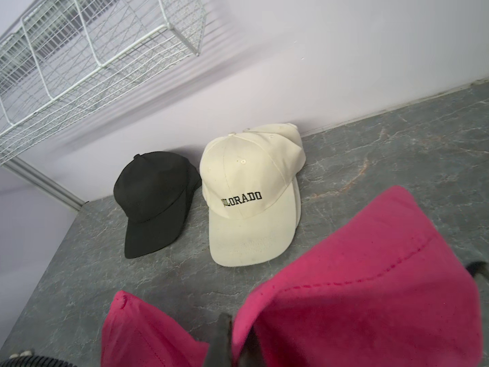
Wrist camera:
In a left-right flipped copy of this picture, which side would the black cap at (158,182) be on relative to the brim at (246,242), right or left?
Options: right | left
right
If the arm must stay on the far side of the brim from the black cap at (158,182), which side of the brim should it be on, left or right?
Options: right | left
right
